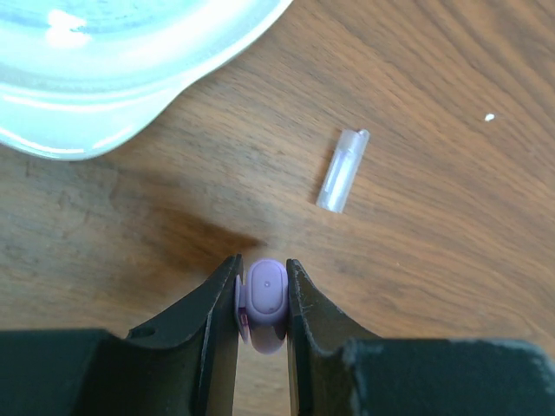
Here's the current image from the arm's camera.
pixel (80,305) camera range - 141 millimeters
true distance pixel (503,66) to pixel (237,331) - 209 millimeters
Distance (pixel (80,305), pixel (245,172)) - 91 millimeters
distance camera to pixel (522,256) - 240 millimeters
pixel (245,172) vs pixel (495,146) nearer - pixel (245,172)
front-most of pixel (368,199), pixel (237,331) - pixel (237,331)
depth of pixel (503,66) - 197 millimeters
